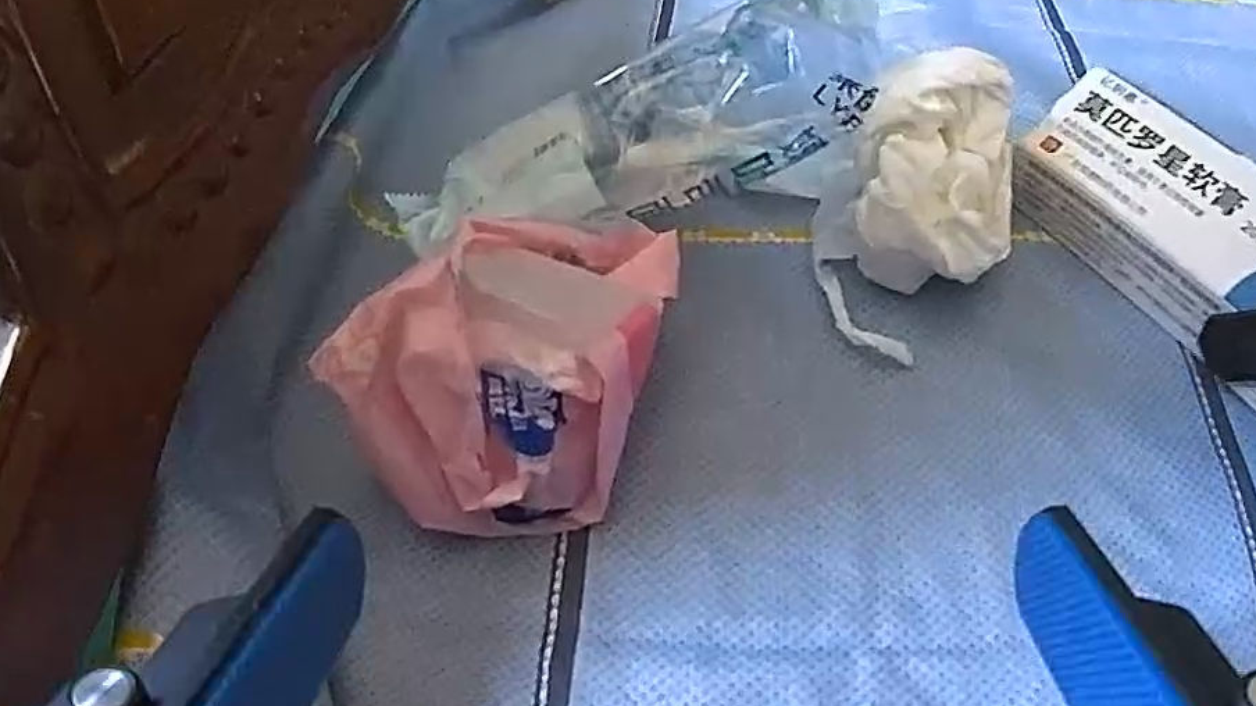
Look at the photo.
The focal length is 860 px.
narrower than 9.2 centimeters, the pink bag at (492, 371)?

yes

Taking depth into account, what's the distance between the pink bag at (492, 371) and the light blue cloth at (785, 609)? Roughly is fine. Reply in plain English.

A string stretched from the pink bag at (492, 371) to the light blue cloth at (785, 609) would measure 8 centimeters.

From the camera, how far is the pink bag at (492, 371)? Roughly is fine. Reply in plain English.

The picture puts the pink bag at (492, 371) at a depth of 17 centimeters.

